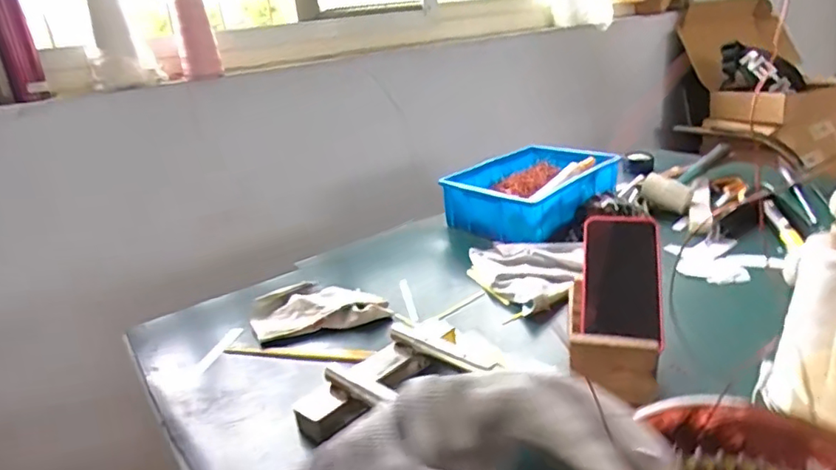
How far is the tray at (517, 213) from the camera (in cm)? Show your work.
Endpoints: (438, 183), (617, 183)
True span ≈ 31.7 cm
Span in pixels = 617 − 438 = 179 px
Focal length ≈ 570 px
Depth = focal length × true span / span in pixels = 570 × 31.7 / 179 = 100.9 cm
